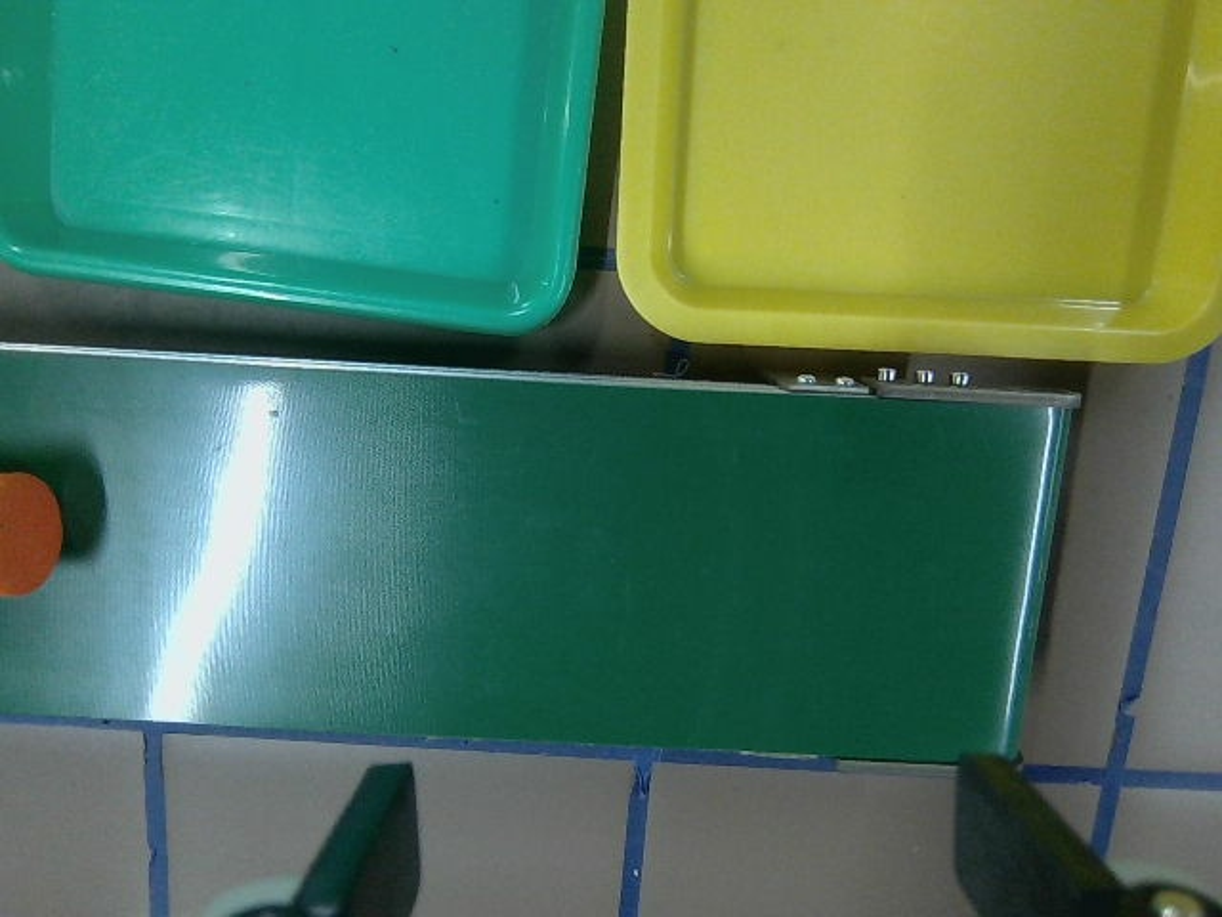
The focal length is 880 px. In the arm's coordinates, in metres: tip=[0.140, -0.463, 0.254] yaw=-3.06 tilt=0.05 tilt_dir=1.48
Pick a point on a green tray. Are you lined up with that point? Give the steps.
Green tray: pixel (363, 157)
Spot straight below the gripper: (651, 537)
Error right in the image: about -0.122 m
Error up in the image: about 0.156 m
Image right, in the arm's axes = (cos(yaw), sin(yaw)) = (cos(-3.06), sin(-3.06)) = (-0.997, -0.082)
Image up, in the arm's axes = (-sin(yaw), cos(yaw)) = (0.082, -0.997)
Move = error right * image right + error up * image up = -0.122 * (-0.997, -0.082) + 0.156 * (0.082, -0.997) = (0.134, -0.146) m
Goal = tip + move = (0.140, -0.463) + (0.134, -0.146) = (0.274, -0.609) m
Distance to move = sqrt(0.134^2 + (-0.146)^2) = 0.198 m
Lined up (within 0.02 m)? 0.198 >= 0.02, so no
